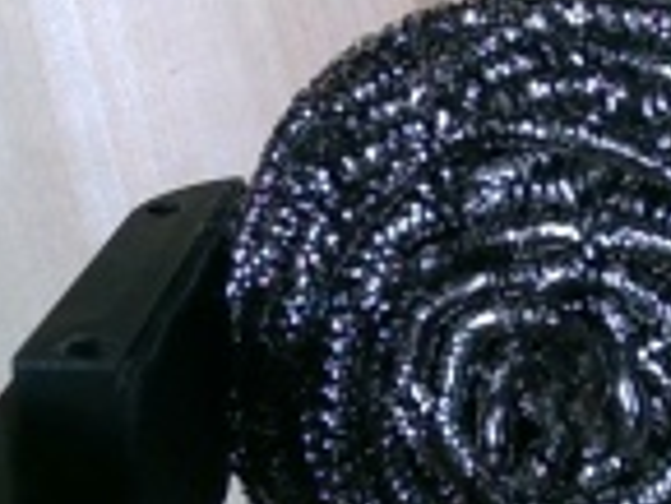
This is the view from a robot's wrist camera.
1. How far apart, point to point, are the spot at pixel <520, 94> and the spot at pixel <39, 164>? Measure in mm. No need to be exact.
around 167 mm
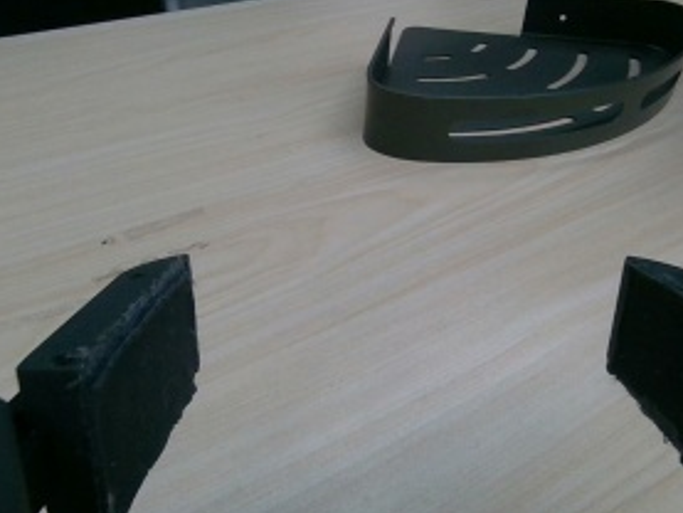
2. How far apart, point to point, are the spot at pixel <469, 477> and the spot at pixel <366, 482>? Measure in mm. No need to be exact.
around 34 mm
